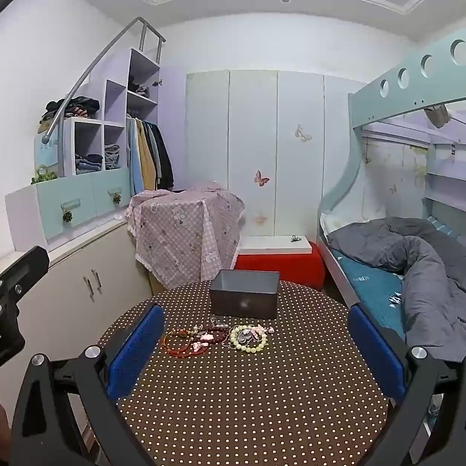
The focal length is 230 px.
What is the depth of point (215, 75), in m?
1.533
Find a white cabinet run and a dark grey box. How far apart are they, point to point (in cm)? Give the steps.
White cabinet run: pixel (85, 291), depth ≈ 77.7 cm
Dark grey box: pixel (237, 292), depth ≈ 45.3 cm
Difference in the image plane ≈ 70.8 cm
Depth difference = 77.7 − 45.3 = 32.4 cm
Distance = √(difference in the image plane² + depth difference²) = √(70.8² + 32.4²) = 77.9 cm
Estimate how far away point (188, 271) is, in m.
1.263
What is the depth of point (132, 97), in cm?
119.3
